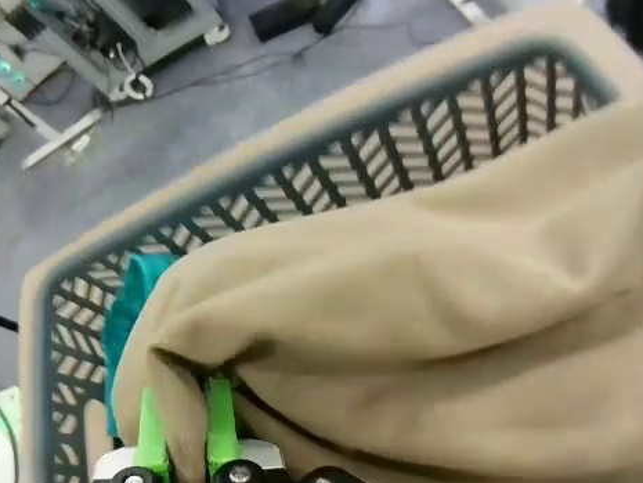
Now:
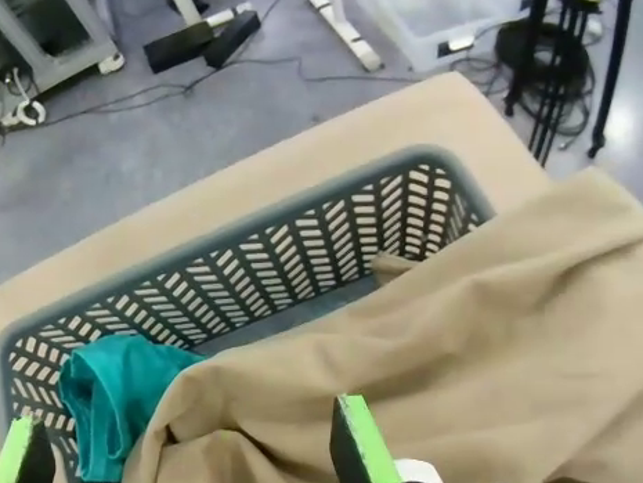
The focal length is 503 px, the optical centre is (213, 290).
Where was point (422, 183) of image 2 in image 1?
[540, 87]
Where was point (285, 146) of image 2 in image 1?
[384, 74]
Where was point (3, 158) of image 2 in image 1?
[112, 133]
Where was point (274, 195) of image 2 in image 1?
hidden
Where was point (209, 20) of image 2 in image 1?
out of view
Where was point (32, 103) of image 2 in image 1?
[138, 77]
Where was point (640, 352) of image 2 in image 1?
out of view
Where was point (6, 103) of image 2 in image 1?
[112, 78]
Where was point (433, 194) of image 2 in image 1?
[555, 102]
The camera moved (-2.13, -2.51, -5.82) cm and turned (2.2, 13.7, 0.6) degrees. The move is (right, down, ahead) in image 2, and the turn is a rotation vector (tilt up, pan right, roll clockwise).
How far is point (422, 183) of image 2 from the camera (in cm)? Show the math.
Match in image 1: (540, 87)
Lens distortion: too large to triangulate
Depth ≈ 27.4 cm
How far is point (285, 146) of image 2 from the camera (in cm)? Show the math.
Match in image 1: (384, 74)
Lens distortion: too large to triangulate
Depth ≈ 43.4 cm
